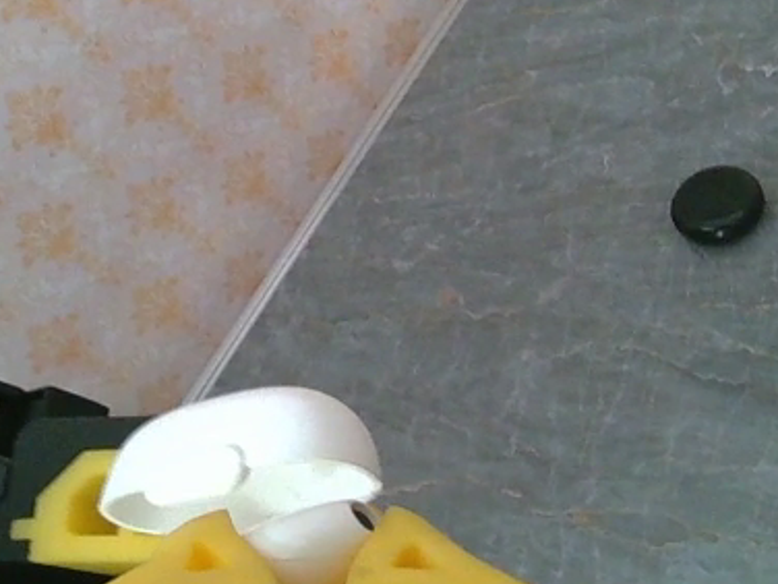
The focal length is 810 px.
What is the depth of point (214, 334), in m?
0.776
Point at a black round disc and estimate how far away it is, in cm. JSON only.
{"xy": [716, 206], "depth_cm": 45.4}
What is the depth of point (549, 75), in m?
0.619
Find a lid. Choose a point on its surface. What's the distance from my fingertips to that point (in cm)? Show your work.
Where the fingertips would meet: pixel (326, 564), depth ≈ 9.3 cm
Lid: pixel (261, 454), depth ≈ 11.3 cm
Forward = object depth − fingertip depth = 11.3 − 9.3 = 2.0 cm
Right of the fingertips ≈ -0.9 cm
Down from the fingertips ≈ -0.8 cm
Distance = √(forward² + right² + down²) = √(2.0² + (-0.9)² + (-0.8)²) = 2.3 cm
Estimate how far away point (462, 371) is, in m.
0.527
